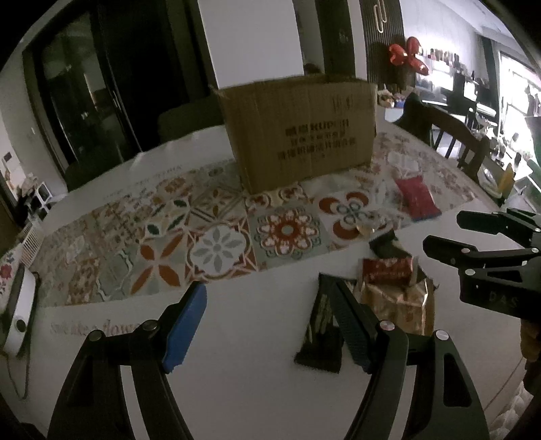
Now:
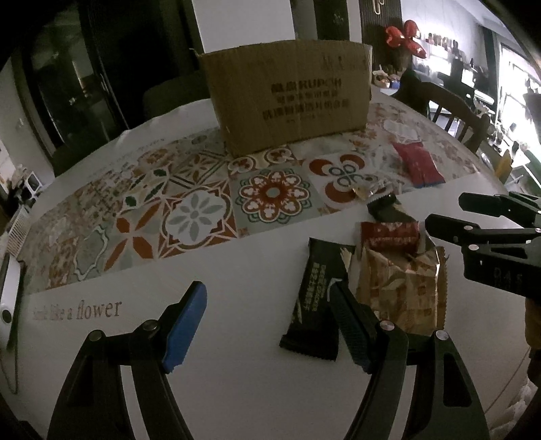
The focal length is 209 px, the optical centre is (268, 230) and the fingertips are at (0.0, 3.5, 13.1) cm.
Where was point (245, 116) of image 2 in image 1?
[261, 157]
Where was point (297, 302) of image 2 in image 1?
[308, 326]
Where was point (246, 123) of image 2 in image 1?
[262, 163]
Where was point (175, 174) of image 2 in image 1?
[196, 207]
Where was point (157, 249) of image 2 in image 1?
[183, 278]
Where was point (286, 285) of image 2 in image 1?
[299, 314]
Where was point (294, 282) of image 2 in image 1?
[306, 311]
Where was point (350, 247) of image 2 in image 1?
[353, 281]
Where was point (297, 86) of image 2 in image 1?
[308, 129]
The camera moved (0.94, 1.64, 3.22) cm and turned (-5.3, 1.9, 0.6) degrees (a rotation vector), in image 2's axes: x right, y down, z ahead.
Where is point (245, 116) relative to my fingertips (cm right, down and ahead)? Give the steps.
Same point in image 1: (261, 157)
Lens distortion: too large to triangulate
Depth ≈ 22.7 cm
Right of the camera ≈ -2.8 cm
Down from the camera ≈ -13.9 cm
From the fingertips = (right, down, depth) − fingertips = (-2.8, -13.9, 22.7) − (0.0, 3.5, 13.1) = (-2.8, -17.4, 9.6) cm
Is that point where the fingertips would close? no
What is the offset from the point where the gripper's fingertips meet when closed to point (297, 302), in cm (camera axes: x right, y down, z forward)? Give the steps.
Same point in image 1: (308, 326)
Lens distortion: small
Corrected for the turn = (308, 326) rotated by (5.3, -1.9, -0.6) degrees = (300, 303)
Parallax in x = 300 − 297 = 3 px, too small to triangulate
Depth ≈ 13.8 cm
Right of the camera ≈ 2.0 cm
Down from the camera ≈ 5.0 cm
From the fingertips = (right, down, depth) − fingertips = (2.0, 5.0, 13.8) − (0.0, 3.5, 13.1) = (2.0, 1.5, 0.7) cm
Is that point where the fingertips would close? maybe
